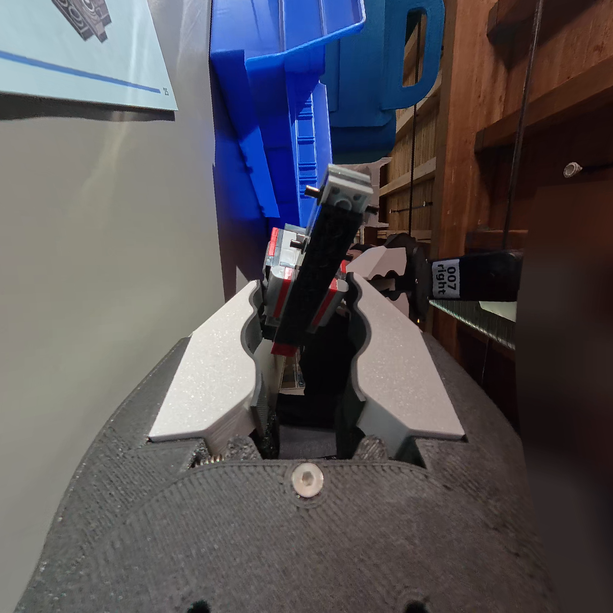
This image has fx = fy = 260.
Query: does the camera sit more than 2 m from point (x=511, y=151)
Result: Yes
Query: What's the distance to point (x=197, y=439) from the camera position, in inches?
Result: Somewhere near 2.4 in.
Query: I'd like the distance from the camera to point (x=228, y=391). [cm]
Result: Somewhere near 7.2 cm.
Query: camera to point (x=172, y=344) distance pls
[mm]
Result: The depth is 108 mm.
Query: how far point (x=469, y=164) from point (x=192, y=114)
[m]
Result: Just about 4.376 m.
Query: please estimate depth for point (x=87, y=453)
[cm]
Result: 6.4 cm.
